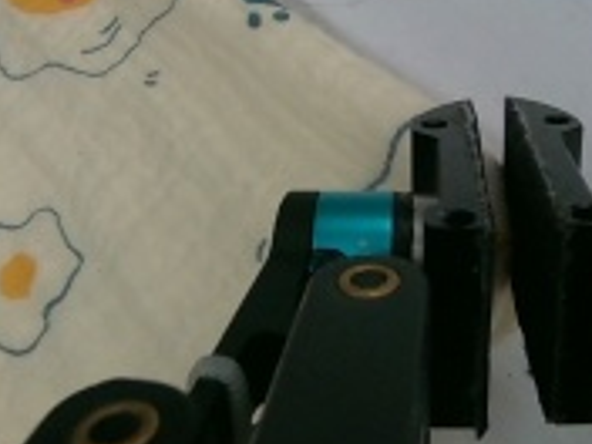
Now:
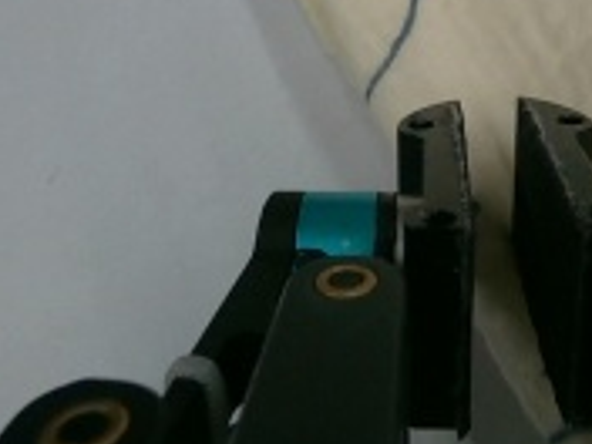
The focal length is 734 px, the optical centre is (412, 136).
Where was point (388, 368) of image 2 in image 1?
on the gripper
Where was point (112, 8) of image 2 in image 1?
out of view
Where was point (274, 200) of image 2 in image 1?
on the gripper
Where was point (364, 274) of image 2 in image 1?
on the gripper
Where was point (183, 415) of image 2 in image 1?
on the gripper
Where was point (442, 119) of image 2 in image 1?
on the gripper
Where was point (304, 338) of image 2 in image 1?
on the gripper
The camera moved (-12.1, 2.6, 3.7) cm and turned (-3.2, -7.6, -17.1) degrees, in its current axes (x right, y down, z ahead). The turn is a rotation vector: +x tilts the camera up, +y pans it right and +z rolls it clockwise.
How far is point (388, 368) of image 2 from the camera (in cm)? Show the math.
In image 1: it moves with the camera, so can't triangulate
Estimated depth ≈ 5.6 cm
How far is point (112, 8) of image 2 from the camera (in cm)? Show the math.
In image 1: out of view, so can't triangulate
Estimated depth ≈ 16.0 cm
